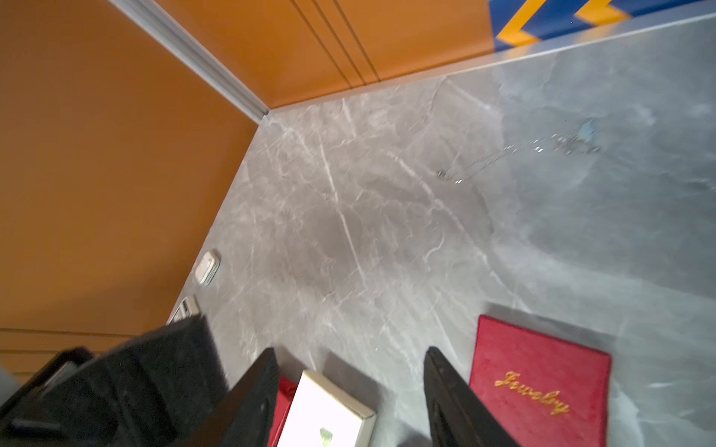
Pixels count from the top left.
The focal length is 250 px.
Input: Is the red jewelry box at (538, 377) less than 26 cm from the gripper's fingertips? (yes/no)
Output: Yes.
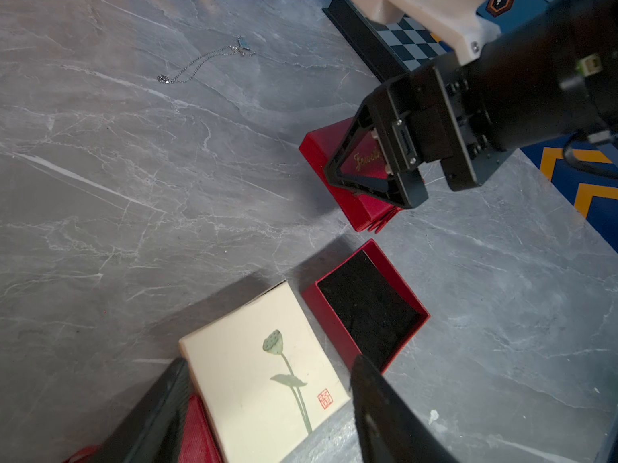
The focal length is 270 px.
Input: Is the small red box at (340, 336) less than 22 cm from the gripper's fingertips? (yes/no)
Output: Yes.
